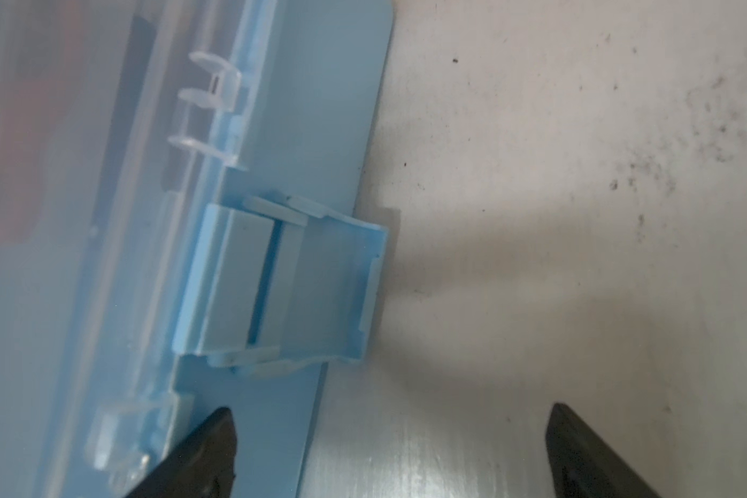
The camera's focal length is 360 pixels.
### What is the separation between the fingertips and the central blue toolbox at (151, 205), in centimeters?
7.6 centimeters.

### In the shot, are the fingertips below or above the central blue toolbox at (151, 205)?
Below.

